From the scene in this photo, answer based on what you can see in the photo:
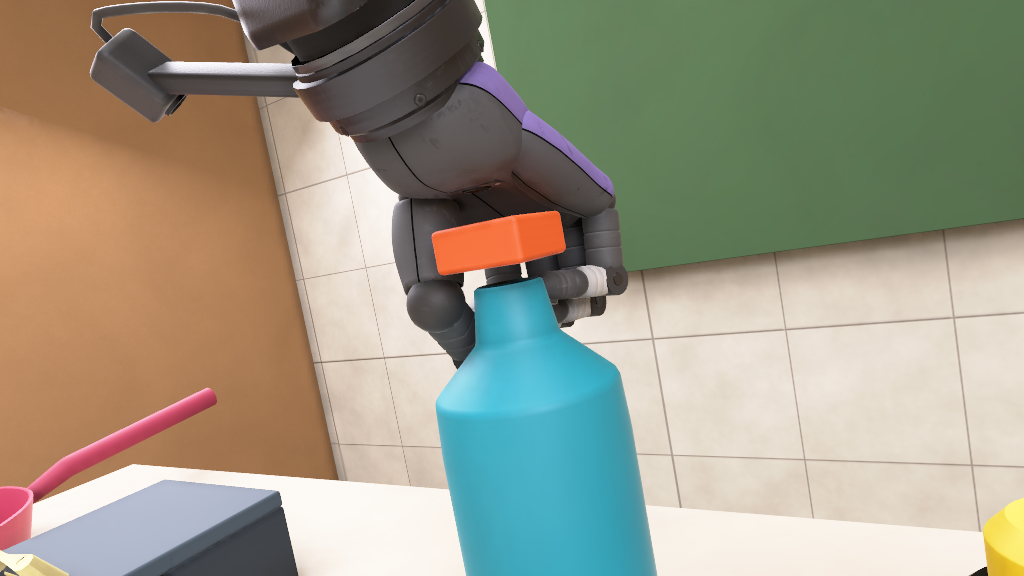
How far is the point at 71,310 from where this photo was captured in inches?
57.86

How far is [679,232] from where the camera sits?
51.23 inches

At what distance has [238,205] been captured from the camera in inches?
74.84

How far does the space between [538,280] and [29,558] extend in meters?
0.28

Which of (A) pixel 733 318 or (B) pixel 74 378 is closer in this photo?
(A) pixel 733 318

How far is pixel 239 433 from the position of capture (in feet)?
5.95

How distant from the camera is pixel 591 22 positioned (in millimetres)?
1323

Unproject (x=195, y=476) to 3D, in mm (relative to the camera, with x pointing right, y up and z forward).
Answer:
(-333, -198, 616)

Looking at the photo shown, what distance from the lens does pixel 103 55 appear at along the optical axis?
0.20m

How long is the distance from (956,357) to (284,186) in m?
1.93

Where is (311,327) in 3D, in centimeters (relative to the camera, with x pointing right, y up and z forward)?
(-70.5, -13.9, 205.9)

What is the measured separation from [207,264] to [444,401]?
1826 mm

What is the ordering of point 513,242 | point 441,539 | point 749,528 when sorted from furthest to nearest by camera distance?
1. point 441,539
2. point 749,528
3. point 513,242

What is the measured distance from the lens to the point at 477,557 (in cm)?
20.2

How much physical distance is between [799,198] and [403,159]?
1159 mm

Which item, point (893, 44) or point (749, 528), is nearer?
point (749, 528)

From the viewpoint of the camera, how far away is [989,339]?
3.655 feet

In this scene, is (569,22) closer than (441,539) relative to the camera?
No

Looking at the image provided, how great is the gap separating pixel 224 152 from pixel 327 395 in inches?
34.70

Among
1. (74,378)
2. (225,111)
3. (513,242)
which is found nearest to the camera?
(513,242)

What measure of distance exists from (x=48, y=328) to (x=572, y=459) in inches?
66.43

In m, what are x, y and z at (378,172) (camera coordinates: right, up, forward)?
(-0.048, 0.041, 0.208)

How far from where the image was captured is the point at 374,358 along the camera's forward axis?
193.1cm
